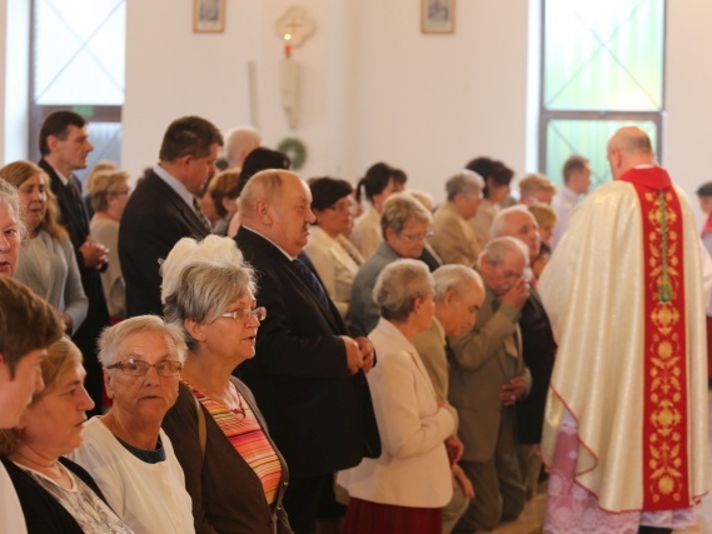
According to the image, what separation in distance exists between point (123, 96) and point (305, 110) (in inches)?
109

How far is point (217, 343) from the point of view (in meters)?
3.69

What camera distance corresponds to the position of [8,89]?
14354 mm

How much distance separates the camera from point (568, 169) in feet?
38.6

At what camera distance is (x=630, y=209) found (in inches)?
254

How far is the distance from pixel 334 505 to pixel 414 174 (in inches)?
328

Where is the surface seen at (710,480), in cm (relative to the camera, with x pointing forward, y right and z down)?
(779, 219, 132)

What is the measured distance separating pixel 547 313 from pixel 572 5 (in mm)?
8749

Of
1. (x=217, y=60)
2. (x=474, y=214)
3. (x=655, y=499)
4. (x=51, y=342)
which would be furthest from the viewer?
(x=217, y=60)

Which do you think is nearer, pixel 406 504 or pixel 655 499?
pixel 406 504

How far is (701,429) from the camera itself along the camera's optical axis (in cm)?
642

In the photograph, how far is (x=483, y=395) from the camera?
20.3 feet

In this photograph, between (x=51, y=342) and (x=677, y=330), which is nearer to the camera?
(x=51, y=342)

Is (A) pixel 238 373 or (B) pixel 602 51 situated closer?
(A) pixel 238 373

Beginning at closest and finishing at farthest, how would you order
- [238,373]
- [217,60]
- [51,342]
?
[51,342]
[238,373]
[217,60]

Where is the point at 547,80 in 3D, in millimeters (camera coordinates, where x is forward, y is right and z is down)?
(14665, 2228, -2170)

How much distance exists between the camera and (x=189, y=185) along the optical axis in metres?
5.47

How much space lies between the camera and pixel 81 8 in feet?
48.2

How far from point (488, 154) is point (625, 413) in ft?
26.3

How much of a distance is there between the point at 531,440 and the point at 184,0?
337 inches

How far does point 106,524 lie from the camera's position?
2.73m

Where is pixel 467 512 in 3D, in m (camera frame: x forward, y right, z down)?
(6.34, 0.56, 1.23)

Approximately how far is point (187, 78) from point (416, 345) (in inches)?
348
